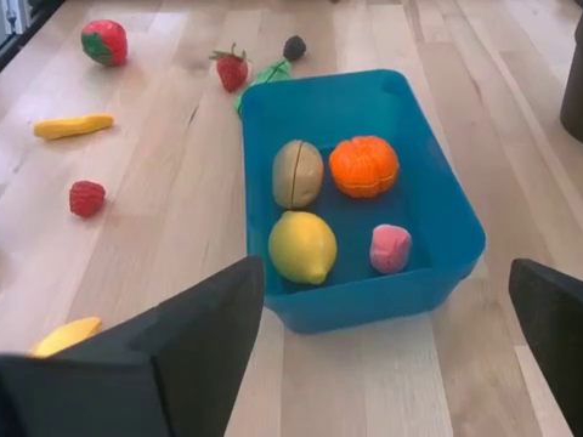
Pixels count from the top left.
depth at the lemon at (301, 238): 244 millimetres
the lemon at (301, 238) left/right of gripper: left
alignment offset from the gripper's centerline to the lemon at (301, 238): 42 millimetres to the left, then 42 millimetres down
